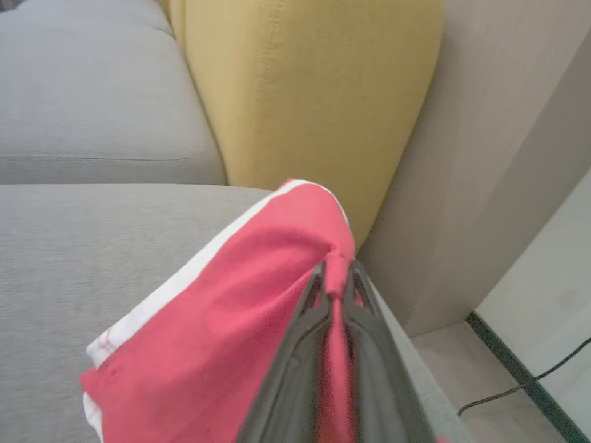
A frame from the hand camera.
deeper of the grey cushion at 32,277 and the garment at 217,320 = grey cushion
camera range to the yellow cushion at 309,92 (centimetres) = 44.5
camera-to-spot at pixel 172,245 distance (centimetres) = 28.3
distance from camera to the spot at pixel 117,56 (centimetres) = 77.0
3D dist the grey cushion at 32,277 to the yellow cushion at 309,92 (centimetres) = 37.2
